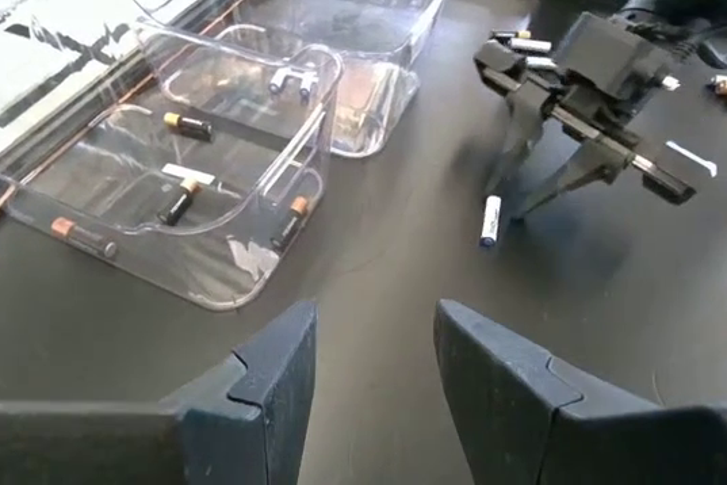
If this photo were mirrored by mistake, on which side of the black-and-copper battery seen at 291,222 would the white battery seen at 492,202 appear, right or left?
Left.
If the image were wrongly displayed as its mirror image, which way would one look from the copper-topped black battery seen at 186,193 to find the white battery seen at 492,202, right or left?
Left.
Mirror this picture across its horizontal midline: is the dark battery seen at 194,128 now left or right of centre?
Left.
